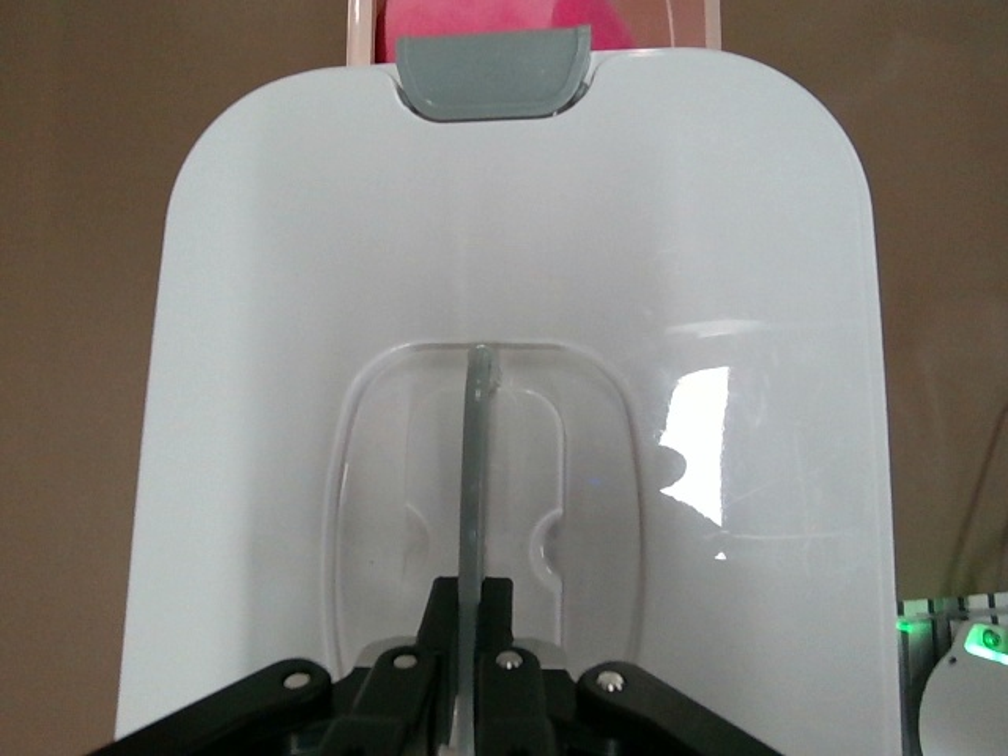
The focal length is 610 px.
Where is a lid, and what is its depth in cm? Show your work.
Position in the image: (506, 235)
Edge pixels: (148, 384), (885, 407)
Size in pixels = sqrt((885 - 148)^2 + (407 - 384)^2) = 737 px
Actual size: about 21.2 cm
Depth = focal length * actual size / size in pixels = 610 * 21.2 / 737 = 17.5 cm
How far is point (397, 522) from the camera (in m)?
0.18
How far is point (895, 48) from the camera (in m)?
0.50
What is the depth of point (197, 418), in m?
0.18
